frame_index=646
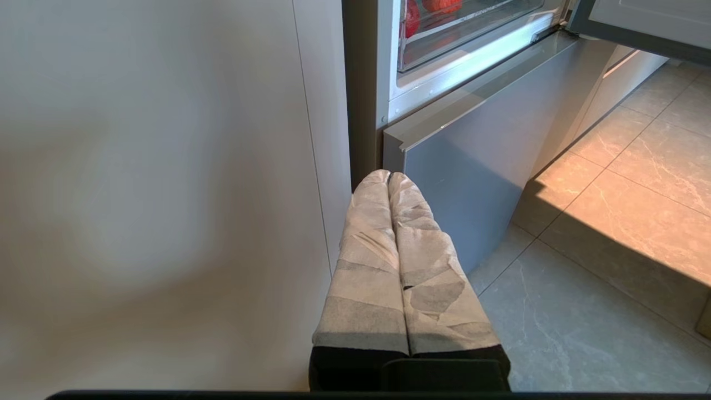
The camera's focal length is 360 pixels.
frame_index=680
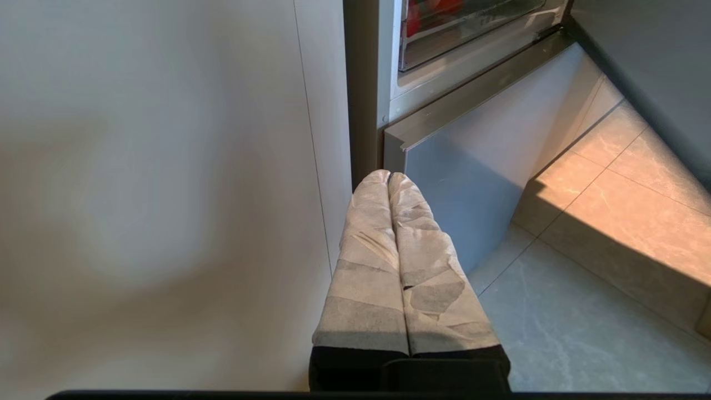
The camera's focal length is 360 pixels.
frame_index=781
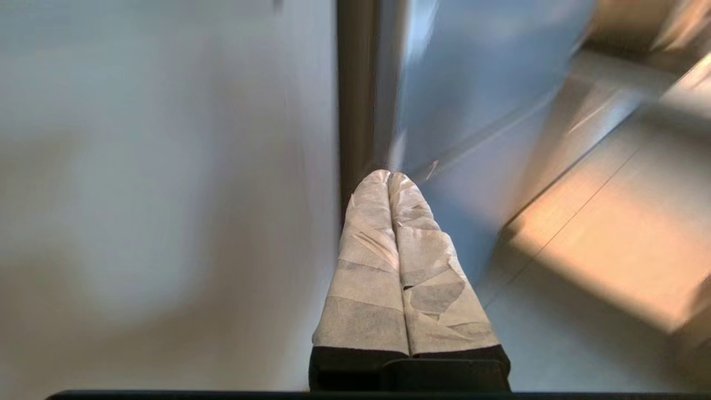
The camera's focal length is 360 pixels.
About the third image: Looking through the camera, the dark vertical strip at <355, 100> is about 49.3 cm away.
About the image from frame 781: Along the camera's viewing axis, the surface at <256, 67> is 36.5 cm out.
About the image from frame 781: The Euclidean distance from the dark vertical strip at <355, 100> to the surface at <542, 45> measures 40.6 cm.
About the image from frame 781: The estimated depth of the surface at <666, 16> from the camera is 92.0 cm.
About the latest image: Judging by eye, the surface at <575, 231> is 155.1 cm from the camera.
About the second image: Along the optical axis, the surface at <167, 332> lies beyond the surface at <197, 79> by 14.8 cm.
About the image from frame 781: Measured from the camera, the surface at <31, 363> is 35.1 cm away.
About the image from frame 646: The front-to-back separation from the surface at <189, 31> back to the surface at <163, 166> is 4.6 cm.
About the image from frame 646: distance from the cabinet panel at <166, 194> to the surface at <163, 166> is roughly 3.4 cm
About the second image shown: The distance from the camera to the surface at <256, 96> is 37.8 cm.
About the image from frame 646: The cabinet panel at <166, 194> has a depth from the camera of 36.4 cm.
